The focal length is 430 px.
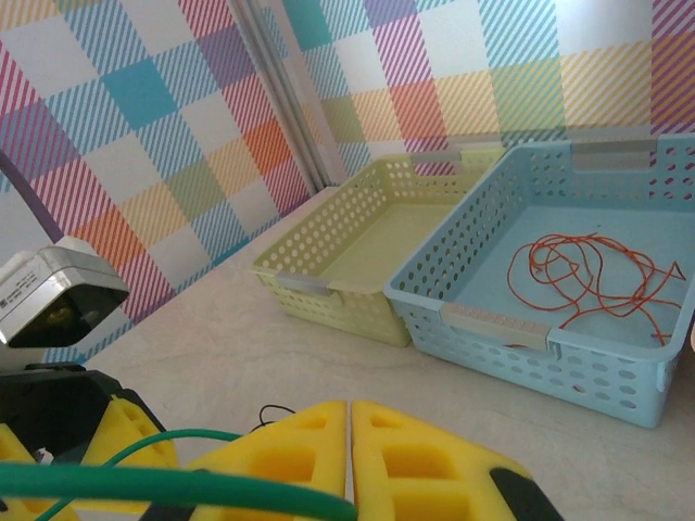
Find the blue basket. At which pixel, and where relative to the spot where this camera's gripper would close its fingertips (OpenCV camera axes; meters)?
(521, 347), offset (0.127, 0.027, 0.213)

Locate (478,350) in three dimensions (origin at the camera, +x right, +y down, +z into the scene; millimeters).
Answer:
(108, 70, 337)

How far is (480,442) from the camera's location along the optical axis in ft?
1.028

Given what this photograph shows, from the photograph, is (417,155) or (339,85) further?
(339,85)

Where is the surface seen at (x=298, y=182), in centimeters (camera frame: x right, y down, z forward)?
(-9.4, -16.8, 90.9)

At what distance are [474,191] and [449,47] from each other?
9.25 inches

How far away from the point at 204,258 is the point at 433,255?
516mm

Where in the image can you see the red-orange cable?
[565, 262]

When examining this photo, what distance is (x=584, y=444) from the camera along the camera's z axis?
0.285 metres

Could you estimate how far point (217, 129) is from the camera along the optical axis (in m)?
0.772

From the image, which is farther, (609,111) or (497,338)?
(609,111)

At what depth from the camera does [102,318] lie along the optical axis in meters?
0.216

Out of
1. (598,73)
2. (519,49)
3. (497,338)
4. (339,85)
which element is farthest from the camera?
(339,85)

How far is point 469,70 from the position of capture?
560 millimetres

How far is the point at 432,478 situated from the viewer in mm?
72

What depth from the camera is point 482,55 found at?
0.536 m

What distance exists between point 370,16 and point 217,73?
29.9 cm

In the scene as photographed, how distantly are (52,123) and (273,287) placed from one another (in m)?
0.417

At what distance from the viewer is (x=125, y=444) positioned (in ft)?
0.717
